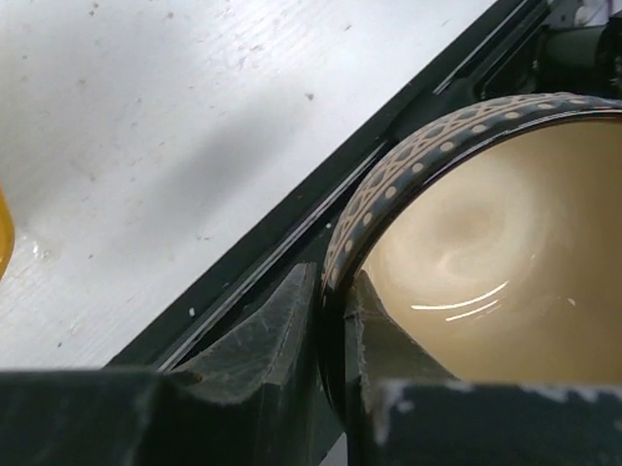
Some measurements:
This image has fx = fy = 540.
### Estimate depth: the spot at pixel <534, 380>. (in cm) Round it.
16 cm

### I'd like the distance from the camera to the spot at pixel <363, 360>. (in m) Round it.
0.08 m

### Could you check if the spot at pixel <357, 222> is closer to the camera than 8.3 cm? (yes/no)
no

